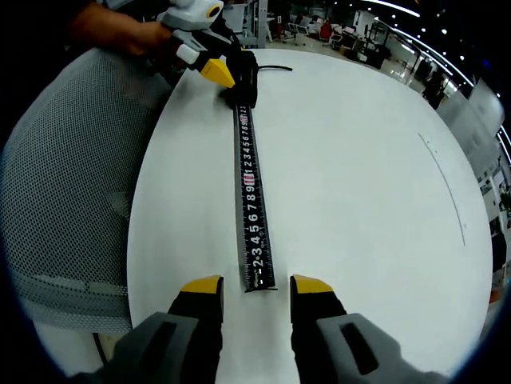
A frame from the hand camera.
Measure the width of the tape measure from the image. Report lengths in inches. Number only.

1.0

Estimate the camera's range to the tape measure. Report lengths in inches. Number only.

5.2

